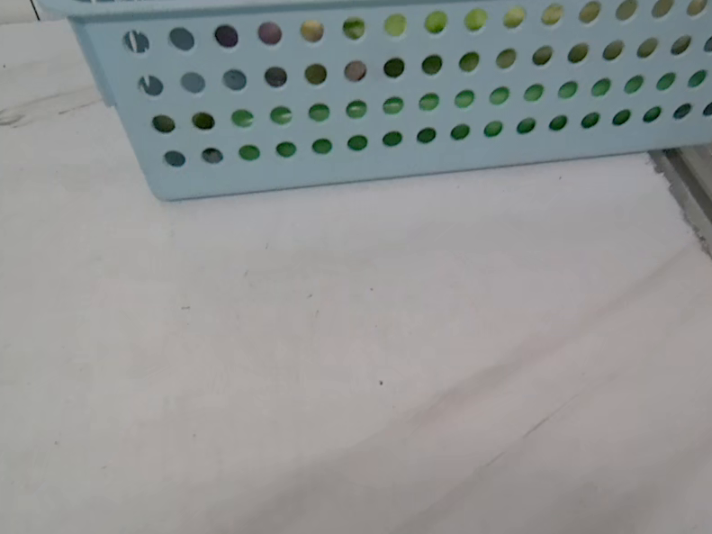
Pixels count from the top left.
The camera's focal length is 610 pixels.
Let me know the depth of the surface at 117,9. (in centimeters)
Approximately 21.0cm.
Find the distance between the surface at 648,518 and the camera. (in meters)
Approximately 0.176m.
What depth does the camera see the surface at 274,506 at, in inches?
Roughly 7.3in.
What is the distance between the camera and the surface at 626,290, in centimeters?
It's roughly 23.6cm from the lens.
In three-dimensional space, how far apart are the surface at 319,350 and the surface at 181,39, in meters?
About 0.111m.
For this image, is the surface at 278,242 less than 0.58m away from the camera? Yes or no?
yes
